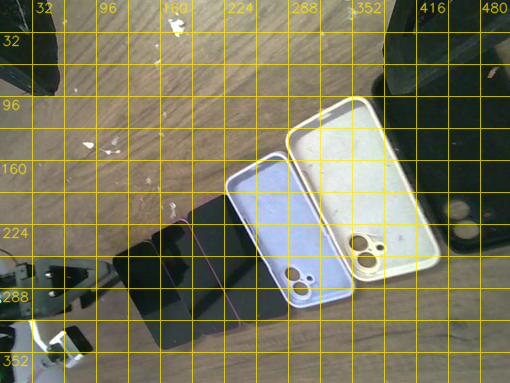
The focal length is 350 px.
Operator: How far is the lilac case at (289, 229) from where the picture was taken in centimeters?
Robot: 34.0cm from the camera.
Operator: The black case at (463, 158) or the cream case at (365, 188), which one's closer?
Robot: It's the black case.
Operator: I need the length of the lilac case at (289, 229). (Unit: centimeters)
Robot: It's 15.2cm long.
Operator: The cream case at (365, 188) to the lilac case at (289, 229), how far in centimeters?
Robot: About 8.3cm apart.
